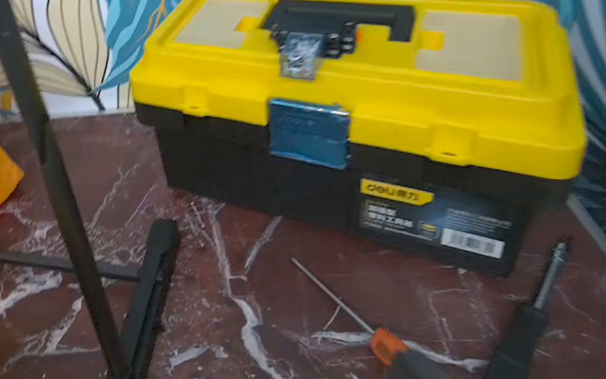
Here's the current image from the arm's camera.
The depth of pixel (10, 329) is 450 millimetres.
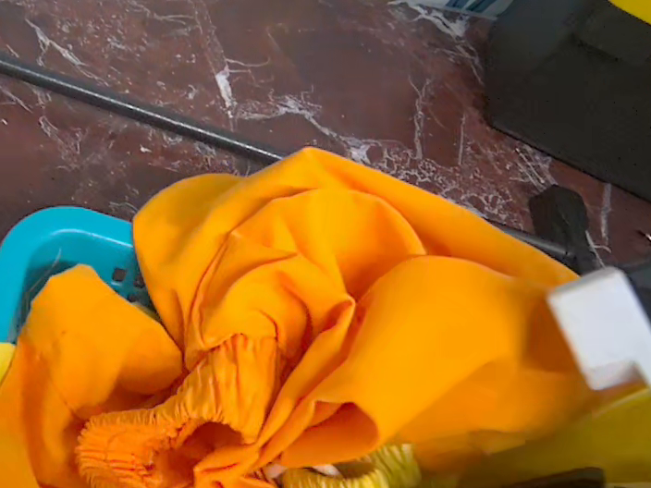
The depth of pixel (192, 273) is 240 millimetres.
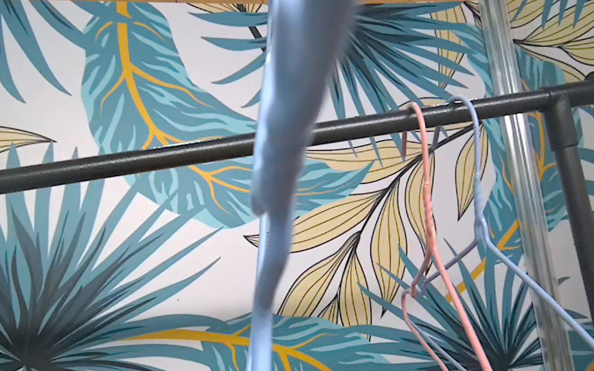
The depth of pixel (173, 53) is 728 millimetres.
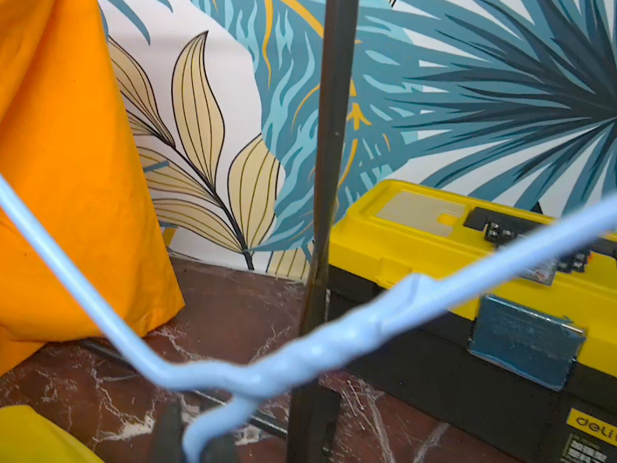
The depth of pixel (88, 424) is 404 millimetres.
